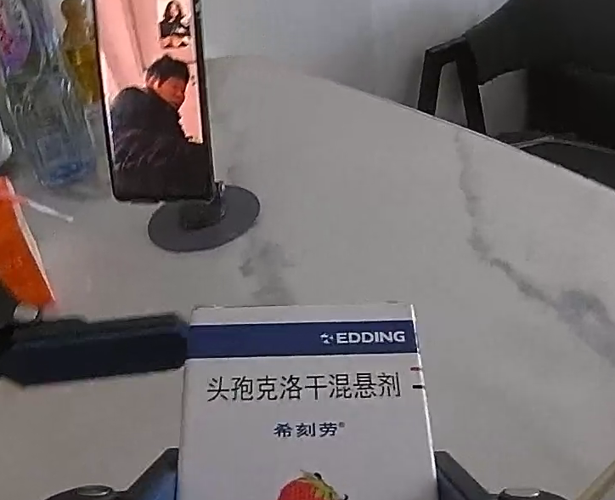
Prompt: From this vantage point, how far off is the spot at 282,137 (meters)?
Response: Approximately 0.578 meters.

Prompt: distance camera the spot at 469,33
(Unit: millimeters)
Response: Approximately 1047 millimeters.

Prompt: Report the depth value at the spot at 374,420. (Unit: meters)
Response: Approximately 0.128 meters.

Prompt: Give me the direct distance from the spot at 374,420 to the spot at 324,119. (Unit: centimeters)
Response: Approximately 49.5 centimeters.

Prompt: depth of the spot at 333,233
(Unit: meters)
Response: Approximately 0.448 meters.

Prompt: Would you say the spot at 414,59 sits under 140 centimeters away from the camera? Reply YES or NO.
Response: YES.

